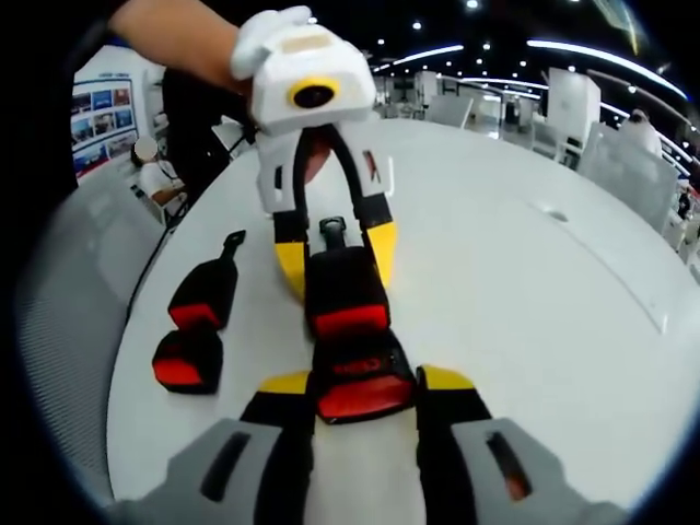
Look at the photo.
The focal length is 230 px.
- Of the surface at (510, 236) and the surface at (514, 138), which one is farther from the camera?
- The surface at (514, 138) is more distant.
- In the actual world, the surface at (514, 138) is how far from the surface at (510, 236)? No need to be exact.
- Roughly 5.62 m in a straight line.
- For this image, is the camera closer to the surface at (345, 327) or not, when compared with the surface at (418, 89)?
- yes
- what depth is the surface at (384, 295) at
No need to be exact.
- Around 0.14 m.
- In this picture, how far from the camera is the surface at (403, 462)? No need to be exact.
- It's roughly 0.09 m from the lens.
